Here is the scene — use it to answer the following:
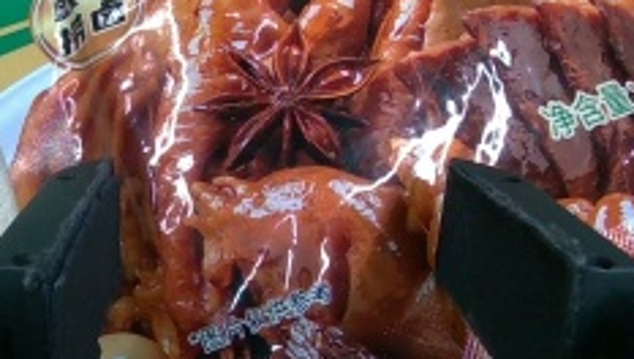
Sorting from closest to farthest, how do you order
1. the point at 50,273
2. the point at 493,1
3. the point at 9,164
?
1. the point at 50,273
2. the point at 9,164
3. the point at 493,1

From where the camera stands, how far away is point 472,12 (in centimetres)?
12.4

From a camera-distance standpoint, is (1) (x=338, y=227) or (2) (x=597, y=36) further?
(2) (x=597, y=36)

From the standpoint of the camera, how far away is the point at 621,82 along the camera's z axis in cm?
12.7

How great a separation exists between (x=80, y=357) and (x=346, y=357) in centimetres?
4.7

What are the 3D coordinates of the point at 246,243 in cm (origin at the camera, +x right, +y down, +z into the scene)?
(-1.3, 1.1, 10.3)

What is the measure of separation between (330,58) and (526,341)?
6.2 cm

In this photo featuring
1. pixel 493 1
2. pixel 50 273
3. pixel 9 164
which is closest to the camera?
pixel 50 273

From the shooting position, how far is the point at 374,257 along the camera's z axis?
0.107 m

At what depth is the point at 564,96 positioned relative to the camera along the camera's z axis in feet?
0.401

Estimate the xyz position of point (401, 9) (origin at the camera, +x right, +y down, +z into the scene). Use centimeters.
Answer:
(1.6, -3.4, 12.2)

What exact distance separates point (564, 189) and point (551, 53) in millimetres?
28

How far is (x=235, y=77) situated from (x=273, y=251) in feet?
0.112

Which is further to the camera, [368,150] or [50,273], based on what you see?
[368,150]

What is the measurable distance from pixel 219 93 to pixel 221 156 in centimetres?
1.3

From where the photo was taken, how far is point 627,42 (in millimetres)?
131

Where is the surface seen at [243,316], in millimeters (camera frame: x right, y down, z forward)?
(-13, 23, 100)

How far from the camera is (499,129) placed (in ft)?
0.384

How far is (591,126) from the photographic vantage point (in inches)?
4.79

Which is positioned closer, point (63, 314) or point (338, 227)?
point (63, 314)

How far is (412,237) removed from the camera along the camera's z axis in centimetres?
10.9

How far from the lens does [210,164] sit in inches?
4.16

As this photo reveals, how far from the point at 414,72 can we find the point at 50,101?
0.232ft
